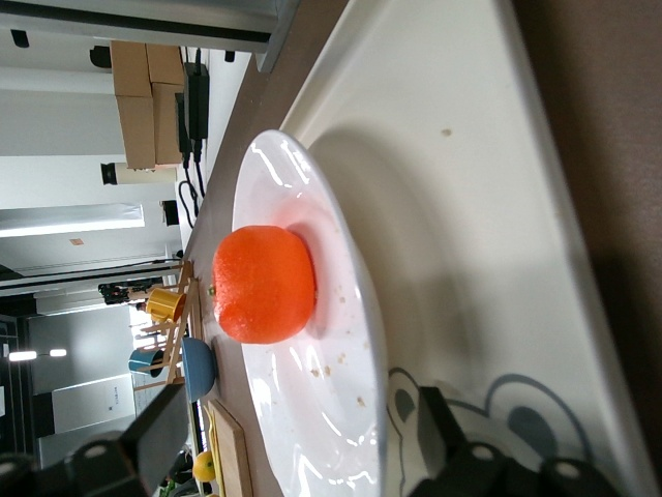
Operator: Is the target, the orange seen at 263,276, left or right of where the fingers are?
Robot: Easy: left.
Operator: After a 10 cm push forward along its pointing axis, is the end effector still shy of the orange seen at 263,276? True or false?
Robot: False
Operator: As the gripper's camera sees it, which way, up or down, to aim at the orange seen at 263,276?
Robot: Up in the wrist-cam view.
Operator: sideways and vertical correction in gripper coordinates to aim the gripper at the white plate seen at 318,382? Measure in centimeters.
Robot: Shift 0.2 cm right and 2.9 cm down.
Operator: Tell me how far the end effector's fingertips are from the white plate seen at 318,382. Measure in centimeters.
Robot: 8.1 cm, roughly.
